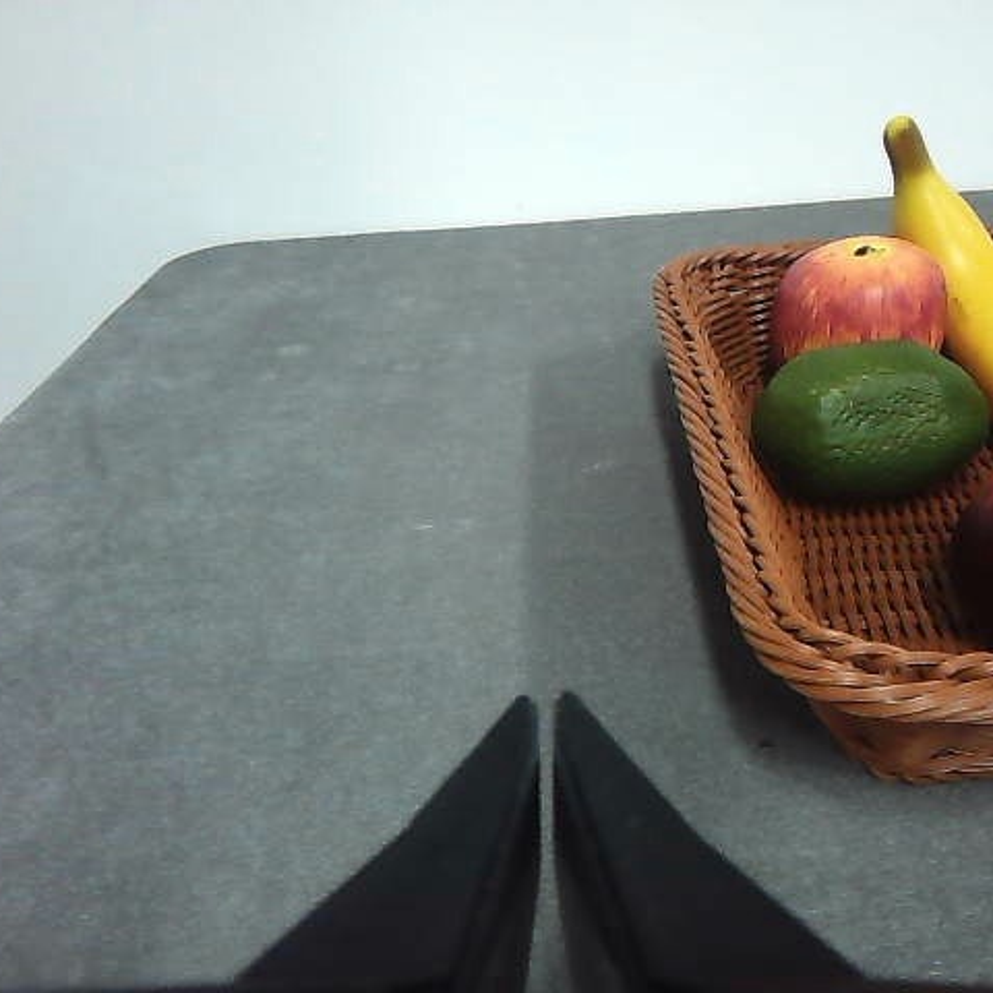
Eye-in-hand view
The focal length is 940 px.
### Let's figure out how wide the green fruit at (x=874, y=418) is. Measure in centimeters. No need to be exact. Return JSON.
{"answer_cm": 5}

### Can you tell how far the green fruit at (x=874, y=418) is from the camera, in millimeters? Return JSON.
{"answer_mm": 316}

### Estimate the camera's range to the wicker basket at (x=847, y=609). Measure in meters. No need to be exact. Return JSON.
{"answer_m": 0.30}

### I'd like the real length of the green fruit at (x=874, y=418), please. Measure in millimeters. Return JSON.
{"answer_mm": 81}

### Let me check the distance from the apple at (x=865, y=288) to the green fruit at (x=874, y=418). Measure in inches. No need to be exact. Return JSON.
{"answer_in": 3}

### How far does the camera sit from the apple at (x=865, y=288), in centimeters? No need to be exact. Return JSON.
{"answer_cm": 36}

